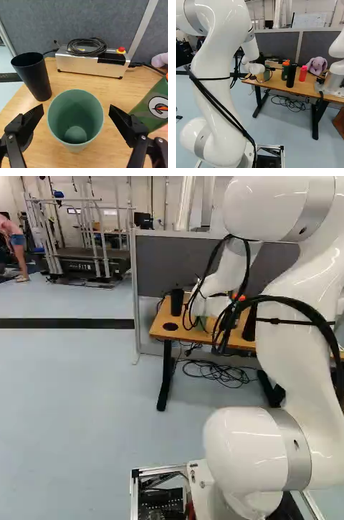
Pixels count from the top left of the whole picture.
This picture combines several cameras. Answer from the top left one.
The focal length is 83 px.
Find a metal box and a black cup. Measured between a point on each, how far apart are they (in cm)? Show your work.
Metal box: pixel (91, 64), depth: about 40.4 cm
Black cup: pixel (35, 77), depth: about 24.1 cm
Gap across the image: about 20.9 cm
Depth gap = 40.4 - 24.1 = 16.3 cm
Straight-line distance = sqrt(gap across the image^2 + depth gap^2) = sqrt(20.9^2 + 16.3^2) = 26.5 cm
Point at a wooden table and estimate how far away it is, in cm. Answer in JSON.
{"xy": [94, 155], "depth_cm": 22.0}
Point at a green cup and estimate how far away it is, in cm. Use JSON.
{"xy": [75, 117], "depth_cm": 22.5}
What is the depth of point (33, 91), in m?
0.284
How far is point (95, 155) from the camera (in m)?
0.220
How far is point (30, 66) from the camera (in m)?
0.212
